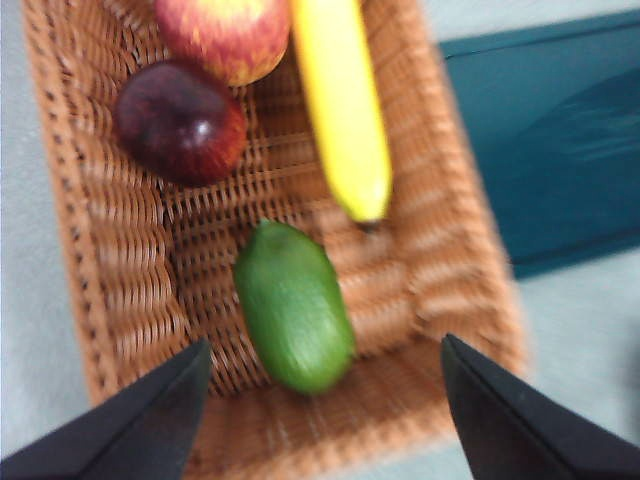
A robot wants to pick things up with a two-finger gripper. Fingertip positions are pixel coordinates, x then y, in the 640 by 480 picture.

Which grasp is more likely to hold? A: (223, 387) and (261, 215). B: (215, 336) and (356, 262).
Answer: B

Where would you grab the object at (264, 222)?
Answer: [[222, 323], [354, 283]]

